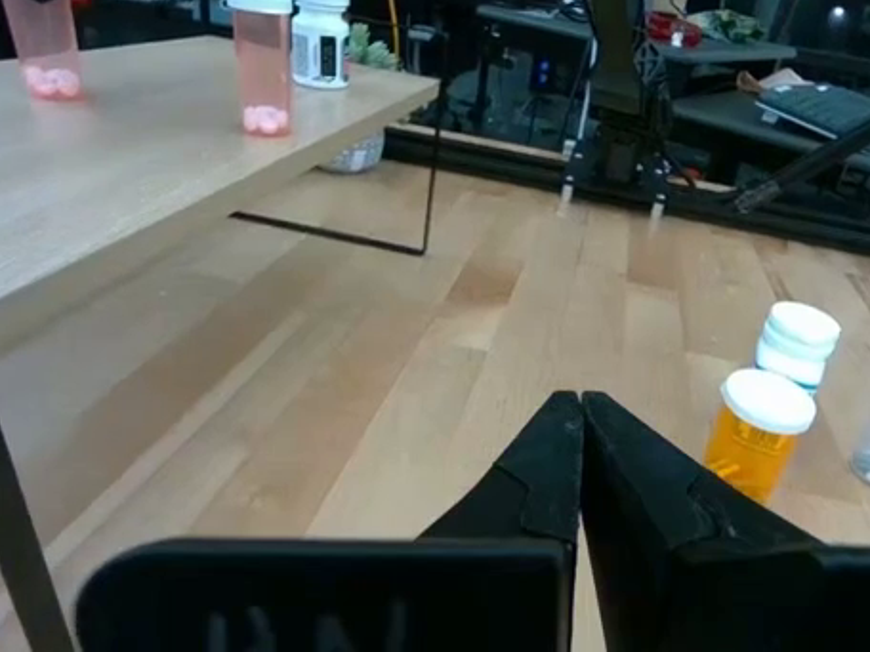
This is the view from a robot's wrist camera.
(1) Dragging a cursor across the photo from the right edge to the left edge, which would it pass first, the pink bottle at pixel 42,21 or the orange bottle at pixel 767,414?
Solution: the orange bottle
(2) If the pink bottle at pixel 42,21 were shoved straight toward the orange bottle at pixel 767,414, which way would it slide in the camera's view, left or right?
Solution: right
